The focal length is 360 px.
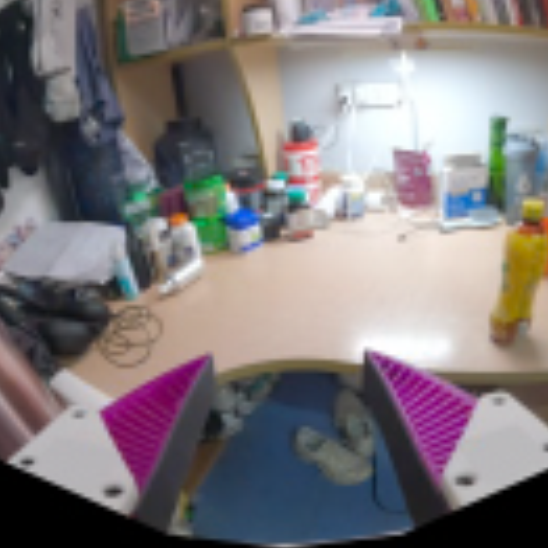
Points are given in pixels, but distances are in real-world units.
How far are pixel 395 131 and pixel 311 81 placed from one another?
0.302 metres

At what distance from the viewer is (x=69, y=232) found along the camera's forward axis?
721 mm

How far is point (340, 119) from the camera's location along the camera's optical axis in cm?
102.8

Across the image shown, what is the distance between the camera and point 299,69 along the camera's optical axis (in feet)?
3.260

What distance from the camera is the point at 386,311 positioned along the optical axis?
0.579 meters

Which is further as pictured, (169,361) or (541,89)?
(541,89)

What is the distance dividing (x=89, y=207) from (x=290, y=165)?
548mm

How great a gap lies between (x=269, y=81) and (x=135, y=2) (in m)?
0.427

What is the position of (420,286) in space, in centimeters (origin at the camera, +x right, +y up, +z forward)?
(26.0, -2.9, 62.0)

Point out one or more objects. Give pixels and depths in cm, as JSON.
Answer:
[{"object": "wooden desk", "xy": [361, 303], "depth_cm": 60.8}, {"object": "yellow bottle", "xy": [520, 278], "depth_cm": 38.5}]

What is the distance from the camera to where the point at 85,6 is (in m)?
0.589

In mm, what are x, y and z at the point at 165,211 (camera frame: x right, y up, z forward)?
(-262, 144, 841)

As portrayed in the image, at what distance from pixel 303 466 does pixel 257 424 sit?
0.843ft

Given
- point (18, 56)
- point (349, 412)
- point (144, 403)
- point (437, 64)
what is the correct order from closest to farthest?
point (144, 403) < point (18, 56) < point (437, 64) < point (349, 412)

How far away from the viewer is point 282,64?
100.1 centimetres

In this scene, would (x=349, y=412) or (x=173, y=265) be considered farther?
(x=349, y=412)

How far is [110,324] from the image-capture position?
0.632 m

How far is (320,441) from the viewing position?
3.892 feet
